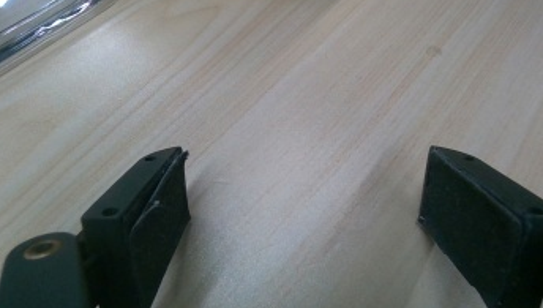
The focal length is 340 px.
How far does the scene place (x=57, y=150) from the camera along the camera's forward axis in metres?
0.116

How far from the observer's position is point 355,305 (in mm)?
95

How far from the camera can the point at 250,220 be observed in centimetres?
10.6

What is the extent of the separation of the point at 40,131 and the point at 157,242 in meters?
0.079

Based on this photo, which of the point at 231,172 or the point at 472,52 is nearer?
the point at 231,172

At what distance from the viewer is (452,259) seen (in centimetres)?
8.1

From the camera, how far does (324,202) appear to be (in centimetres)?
10.9

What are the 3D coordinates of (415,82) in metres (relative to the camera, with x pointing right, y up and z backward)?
(0.056, 0.028, -0.132)

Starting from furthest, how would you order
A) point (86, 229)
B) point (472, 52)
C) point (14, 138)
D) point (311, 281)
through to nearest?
point (472, 52) > point (14, 138) > point (311, 281) > point (86, 229)

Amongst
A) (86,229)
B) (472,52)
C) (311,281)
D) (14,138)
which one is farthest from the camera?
(472,52)

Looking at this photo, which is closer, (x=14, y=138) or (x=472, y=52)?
(x=14, y=138)

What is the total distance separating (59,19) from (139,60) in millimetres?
44

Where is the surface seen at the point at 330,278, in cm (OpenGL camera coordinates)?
(1.7, -3.6, -9.8)

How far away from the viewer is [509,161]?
4.60 inches

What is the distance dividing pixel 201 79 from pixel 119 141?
38 mm

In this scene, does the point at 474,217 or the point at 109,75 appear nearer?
the point at 474,217

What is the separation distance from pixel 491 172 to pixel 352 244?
0.044 m

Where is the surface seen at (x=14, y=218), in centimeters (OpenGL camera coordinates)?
(-7.9, -2.0, -10.5)

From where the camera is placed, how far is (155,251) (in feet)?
0.234

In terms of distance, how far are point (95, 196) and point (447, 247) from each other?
4.00 inches

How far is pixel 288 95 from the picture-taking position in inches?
5.05

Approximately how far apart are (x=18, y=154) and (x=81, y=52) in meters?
0.047

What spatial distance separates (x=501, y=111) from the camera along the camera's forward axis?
0.127 meters
